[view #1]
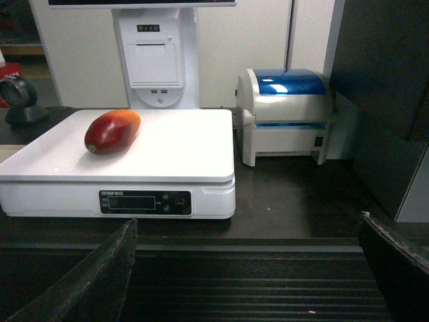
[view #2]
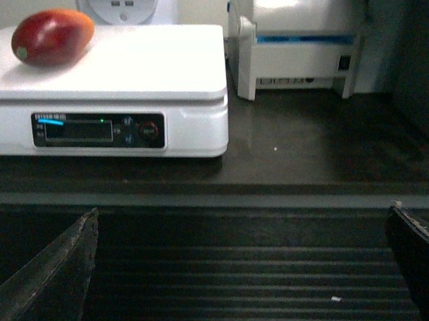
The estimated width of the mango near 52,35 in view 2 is 9cm.
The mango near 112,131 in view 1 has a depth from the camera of 40cm.
